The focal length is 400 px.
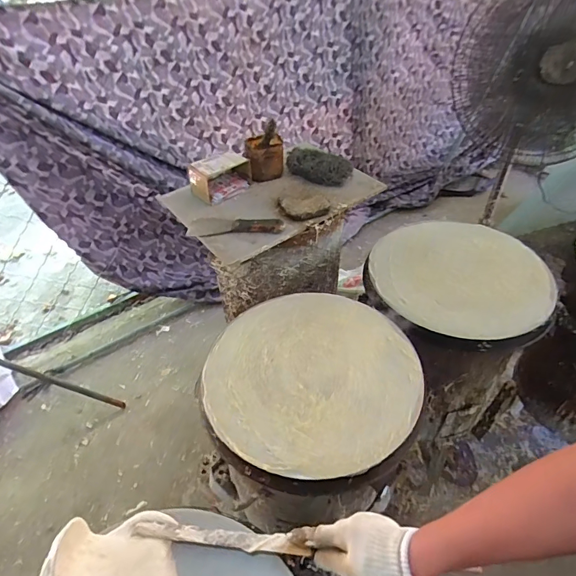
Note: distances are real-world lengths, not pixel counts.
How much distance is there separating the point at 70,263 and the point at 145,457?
135.8 cm

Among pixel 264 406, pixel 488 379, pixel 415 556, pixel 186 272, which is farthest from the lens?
pixel 186 272

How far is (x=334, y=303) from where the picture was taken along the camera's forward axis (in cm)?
86.9

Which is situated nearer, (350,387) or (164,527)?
(164,527)

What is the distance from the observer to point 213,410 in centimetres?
68.4

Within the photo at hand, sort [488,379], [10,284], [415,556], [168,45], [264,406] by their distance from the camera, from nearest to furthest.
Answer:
[415,556]
[264,406]
[488,379]
[168,45]
[10,284]

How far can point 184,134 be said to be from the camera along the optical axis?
1908mm

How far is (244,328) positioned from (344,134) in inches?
73.48

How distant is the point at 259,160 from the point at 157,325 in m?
1.132

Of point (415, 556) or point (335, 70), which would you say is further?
point (335, 70)

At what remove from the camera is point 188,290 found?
193.1 centimetres

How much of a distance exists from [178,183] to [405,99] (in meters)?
1.616

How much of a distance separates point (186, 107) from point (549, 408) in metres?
1.839

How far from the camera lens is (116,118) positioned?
1.725 metres

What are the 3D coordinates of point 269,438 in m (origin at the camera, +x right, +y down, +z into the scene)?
(-0.030, 0.241, 0.639)

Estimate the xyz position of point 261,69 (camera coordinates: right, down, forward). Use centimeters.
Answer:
(-13.1, -106.1, 194.0)

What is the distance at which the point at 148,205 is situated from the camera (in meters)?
1.941

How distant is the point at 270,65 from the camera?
196.3 cm

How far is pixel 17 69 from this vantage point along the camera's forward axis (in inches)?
57.45

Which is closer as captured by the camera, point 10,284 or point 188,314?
point 188,314

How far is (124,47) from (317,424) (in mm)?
1684

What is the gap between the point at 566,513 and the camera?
37.2 centimetres

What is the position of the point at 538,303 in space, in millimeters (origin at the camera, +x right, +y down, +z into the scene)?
(527, 34, 842)
